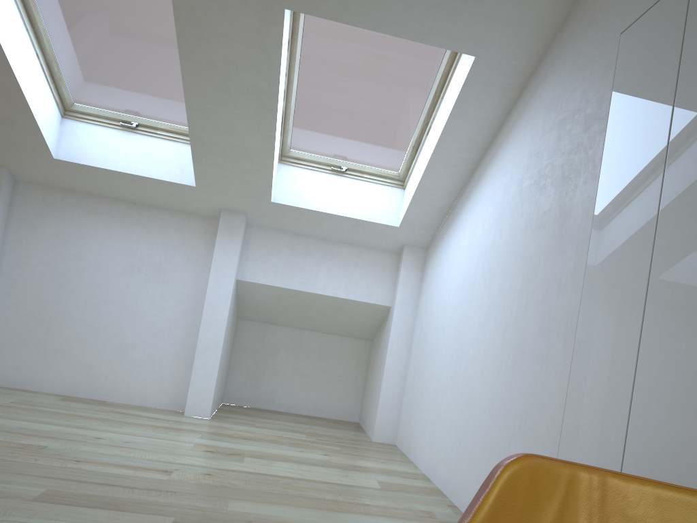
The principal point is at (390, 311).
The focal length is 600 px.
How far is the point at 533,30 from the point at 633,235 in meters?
1.59

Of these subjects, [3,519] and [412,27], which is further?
[412,27]

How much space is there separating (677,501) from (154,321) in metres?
4.81

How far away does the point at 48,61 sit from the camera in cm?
415

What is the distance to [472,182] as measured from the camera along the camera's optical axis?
14.0 feet

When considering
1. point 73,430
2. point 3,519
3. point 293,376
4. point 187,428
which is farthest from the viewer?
point 293,376

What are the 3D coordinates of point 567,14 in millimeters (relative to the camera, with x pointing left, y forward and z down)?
(-893, 3048, -1498)

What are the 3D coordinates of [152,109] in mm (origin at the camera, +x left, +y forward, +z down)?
(1787, 4544, -1516)

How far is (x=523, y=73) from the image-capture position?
11.2ft

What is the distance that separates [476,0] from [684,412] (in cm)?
230

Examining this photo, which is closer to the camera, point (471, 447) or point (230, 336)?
point (471, 447)

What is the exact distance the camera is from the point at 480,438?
128 inches

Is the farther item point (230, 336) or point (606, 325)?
point (230, 336)

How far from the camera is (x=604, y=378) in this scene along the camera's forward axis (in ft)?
7.00

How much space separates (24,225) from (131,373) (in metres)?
1.46

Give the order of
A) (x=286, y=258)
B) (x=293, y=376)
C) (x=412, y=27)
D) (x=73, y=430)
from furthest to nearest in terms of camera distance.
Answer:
(x=293, y=376) > (x=286, y=258) > (x=73, y=430) > (x=412, y=27)

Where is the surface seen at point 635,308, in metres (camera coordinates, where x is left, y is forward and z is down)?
(-0.82, 2.02, -0.01)

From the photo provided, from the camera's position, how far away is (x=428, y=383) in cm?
447

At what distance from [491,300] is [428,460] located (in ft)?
4.30

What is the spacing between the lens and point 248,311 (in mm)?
5774

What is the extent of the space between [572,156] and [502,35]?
0.93m

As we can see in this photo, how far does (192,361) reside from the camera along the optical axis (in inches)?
200

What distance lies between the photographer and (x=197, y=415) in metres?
4.91
